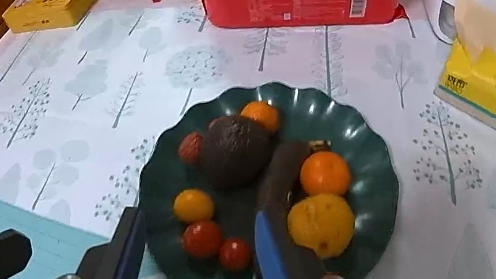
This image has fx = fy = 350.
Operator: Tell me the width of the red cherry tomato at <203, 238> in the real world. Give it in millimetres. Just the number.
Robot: 34
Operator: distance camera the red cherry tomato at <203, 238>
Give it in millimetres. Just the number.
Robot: 281
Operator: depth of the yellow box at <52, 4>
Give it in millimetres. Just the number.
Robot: 567
